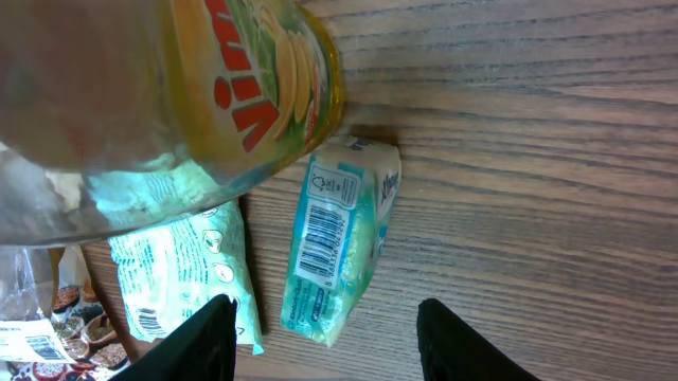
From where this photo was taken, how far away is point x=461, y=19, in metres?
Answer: 0.138 metres
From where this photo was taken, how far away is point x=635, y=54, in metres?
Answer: 0.129 metres
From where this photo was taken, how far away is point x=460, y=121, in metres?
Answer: 0.148 metres
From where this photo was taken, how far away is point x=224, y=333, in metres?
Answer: 0.086 metres
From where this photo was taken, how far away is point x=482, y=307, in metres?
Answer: 0.169 metres
